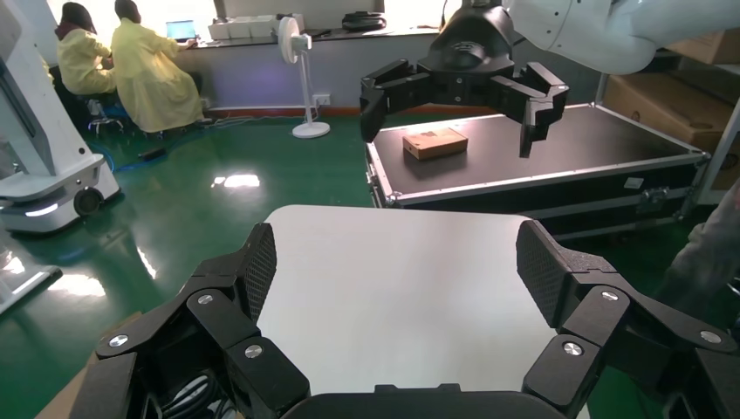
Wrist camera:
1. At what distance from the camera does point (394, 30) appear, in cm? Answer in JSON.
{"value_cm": 344.9}
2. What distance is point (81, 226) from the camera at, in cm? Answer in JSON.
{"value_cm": 236.2}
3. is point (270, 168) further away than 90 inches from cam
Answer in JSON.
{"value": true}
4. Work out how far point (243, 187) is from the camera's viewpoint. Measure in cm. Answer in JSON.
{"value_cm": 278.7}
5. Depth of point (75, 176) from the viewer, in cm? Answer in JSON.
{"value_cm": 235.8}
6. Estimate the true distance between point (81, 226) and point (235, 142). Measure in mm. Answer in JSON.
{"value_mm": 1422}
